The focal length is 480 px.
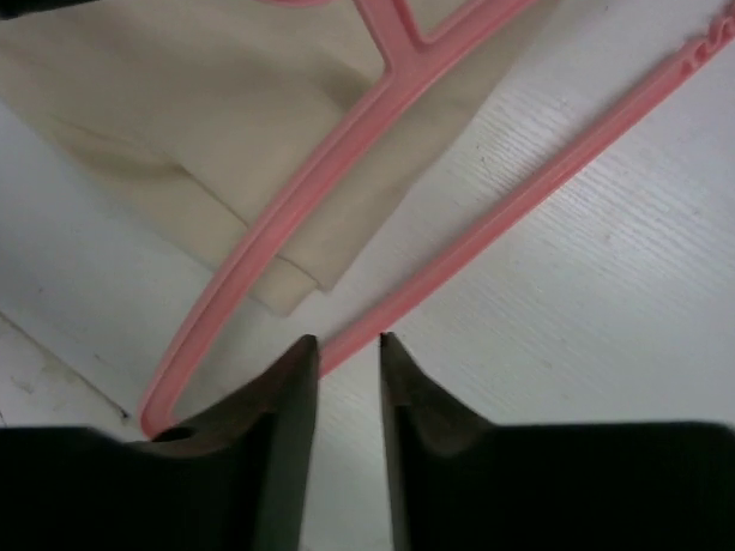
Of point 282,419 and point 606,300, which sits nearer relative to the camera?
point 282,419

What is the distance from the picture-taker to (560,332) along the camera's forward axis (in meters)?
0.256

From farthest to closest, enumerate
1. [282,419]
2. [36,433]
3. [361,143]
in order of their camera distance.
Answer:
[361,143], [282,419], [36,433]

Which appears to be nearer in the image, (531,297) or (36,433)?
(36,433)

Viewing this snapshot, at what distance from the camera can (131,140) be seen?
268 millimetres

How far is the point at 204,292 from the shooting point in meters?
0.278

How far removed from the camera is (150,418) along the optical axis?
0.288 m

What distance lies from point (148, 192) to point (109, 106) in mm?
52

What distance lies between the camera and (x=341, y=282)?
0.884 ft

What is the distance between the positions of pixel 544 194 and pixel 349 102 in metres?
0.114

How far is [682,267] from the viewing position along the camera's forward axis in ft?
0.811

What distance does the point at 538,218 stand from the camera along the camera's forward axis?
255 millimetres

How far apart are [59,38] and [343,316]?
0.227 meters

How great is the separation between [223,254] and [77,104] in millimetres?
128

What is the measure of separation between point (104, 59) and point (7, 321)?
0.174 m

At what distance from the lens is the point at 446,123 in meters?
0.253

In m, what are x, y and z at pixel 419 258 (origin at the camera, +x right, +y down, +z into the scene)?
(0.028, -0.010, 0.263)

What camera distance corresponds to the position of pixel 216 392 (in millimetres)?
282

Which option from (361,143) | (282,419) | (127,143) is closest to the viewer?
(282,419)

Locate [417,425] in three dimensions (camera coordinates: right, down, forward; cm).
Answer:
(0.8, 2.5, 7.7)

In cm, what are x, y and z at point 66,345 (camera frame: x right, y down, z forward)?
(-18.8, 4.4, 29.2)

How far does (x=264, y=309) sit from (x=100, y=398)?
121 millimetres

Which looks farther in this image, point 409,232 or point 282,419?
point 409,232
